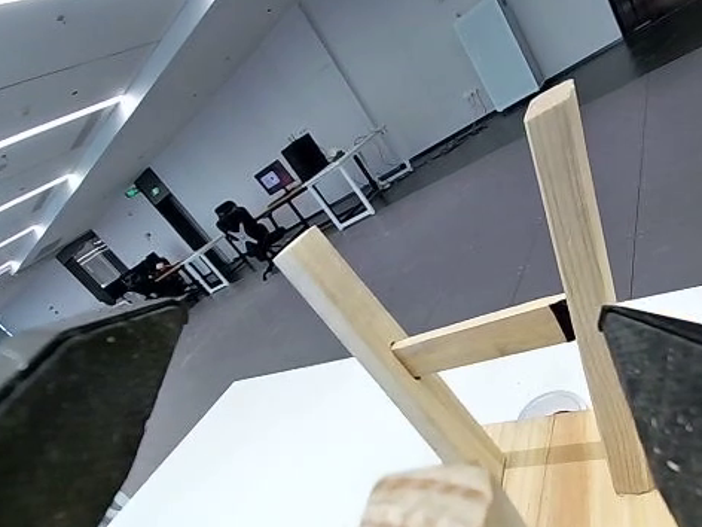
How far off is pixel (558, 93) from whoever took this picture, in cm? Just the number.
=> 17.0
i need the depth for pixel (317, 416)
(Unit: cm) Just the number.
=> 58.3
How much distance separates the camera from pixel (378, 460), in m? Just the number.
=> 0.433
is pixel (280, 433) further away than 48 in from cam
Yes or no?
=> No.
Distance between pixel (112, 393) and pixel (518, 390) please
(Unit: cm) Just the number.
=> 37.7
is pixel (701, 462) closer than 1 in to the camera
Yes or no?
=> No.
